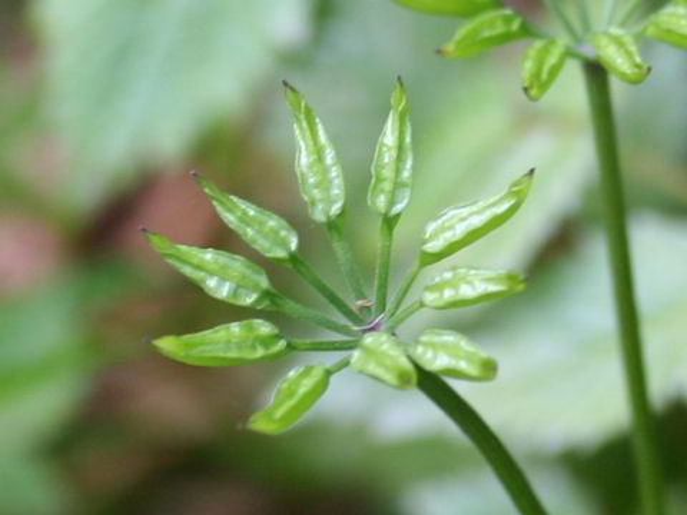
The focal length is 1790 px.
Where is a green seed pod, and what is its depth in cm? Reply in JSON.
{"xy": [315, 162], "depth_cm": 12.8}
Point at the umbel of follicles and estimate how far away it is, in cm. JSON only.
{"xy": [364, 306], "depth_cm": 12.4}
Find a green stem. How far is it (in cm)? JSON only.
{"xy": [384, 263], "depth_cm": 12.4}
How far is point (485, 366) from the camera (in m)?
0.116
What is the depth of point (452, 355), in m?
0.118
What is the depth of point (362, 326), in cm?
12.3
